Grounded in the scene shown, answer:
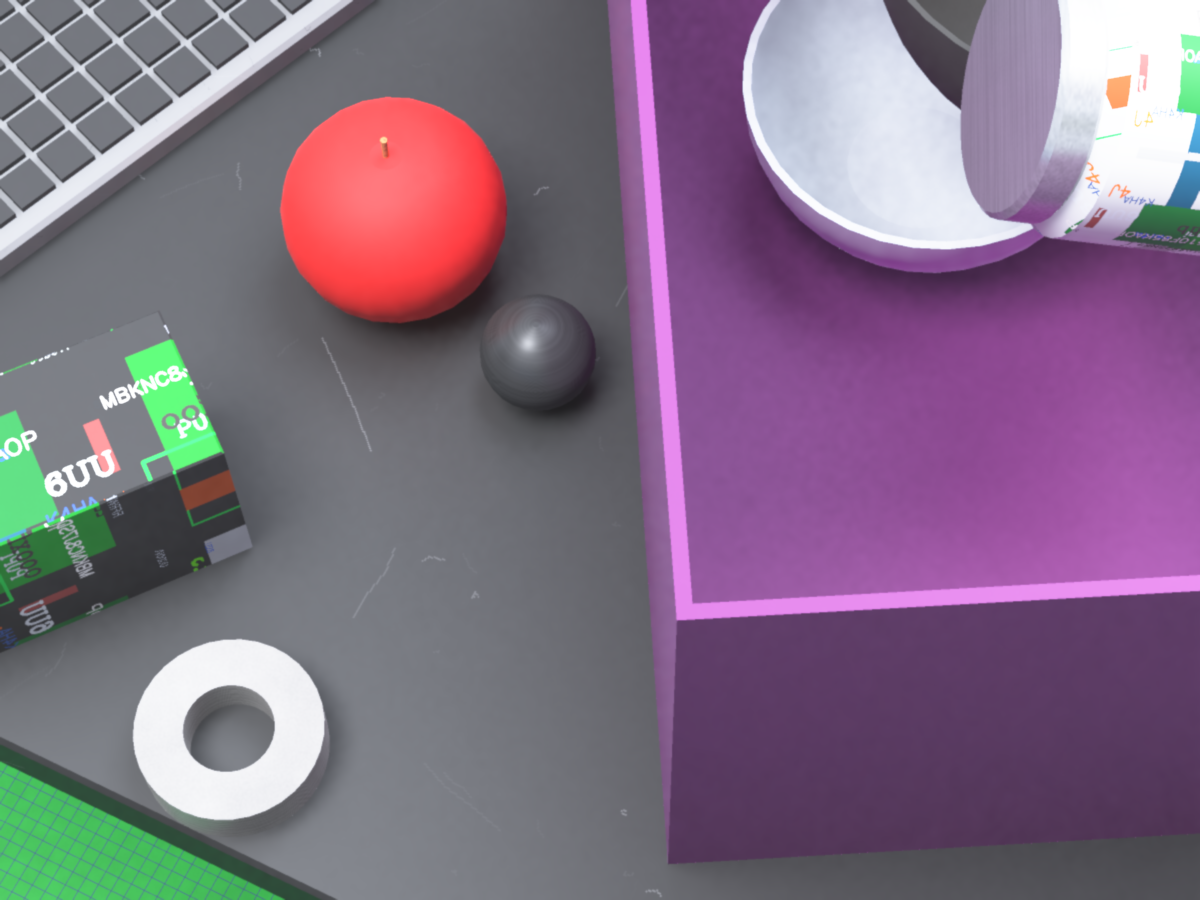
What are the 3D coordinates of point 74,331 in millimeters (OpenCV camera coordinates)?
(-199, -45, 1048)

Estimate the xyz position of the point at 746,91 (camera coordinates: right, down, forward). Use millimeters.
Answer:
(54, -131, 1016)

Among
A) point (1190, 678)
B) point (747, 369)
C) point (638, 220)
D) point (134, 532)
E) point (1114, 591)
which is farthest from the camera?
point (747, 369)

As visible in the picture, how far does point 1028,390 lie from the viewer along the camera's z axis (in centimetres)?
102.9

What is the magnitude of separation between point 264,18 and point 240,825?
12.96 inches

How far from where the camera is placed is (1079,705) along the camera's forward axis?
0.835 m

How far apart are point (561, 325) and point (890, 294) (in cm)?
13.3

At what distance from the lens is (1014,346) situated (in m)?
1.037

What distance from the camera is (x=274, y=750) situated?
954 millimetres

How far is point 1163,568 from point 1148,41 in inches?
9.92

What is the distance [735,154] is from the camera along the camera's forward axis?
1075 mm

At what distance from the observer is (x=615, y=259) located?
3.474 feet

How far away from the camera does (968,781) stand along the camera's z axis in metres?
0.893

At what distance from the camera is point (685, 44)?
3.603ft

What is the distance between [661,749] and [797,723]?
12.6cm

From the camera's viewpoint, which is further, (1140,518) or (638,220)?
(1140,518)

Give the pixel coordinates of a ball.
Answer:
[537,352]

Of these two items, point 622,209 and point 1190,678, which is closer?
point 1190,678
